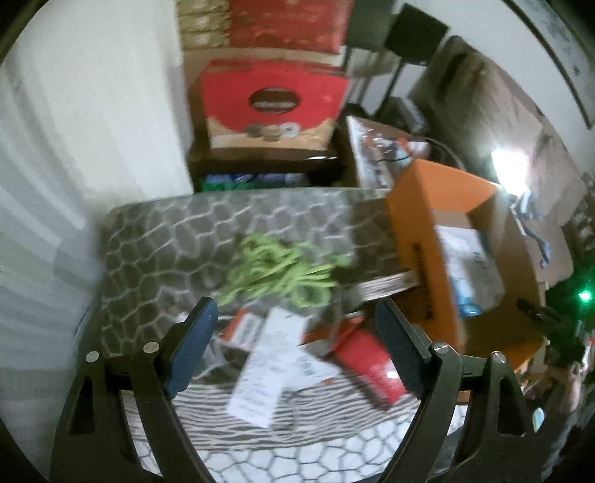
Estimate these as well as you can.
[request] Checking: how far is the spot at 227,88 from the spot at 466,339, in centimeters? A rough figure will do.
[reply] 64 cm.
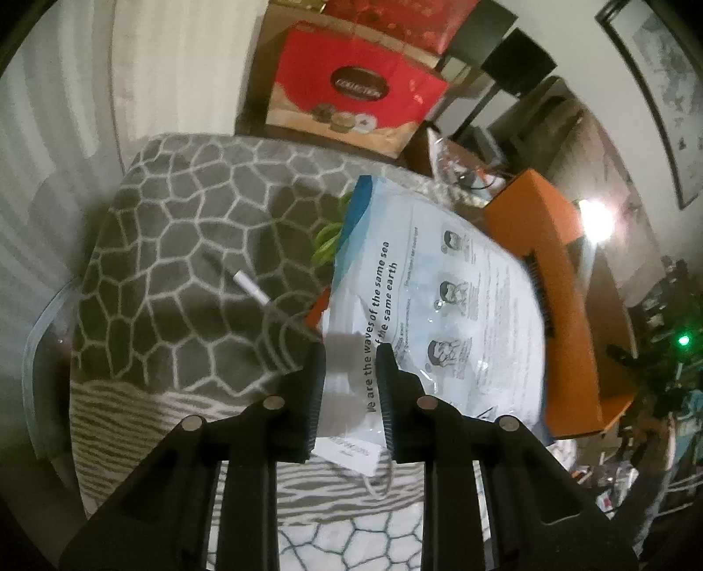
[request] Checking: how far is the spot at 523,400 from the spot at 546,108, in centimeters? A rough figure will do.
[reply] 112 cm.
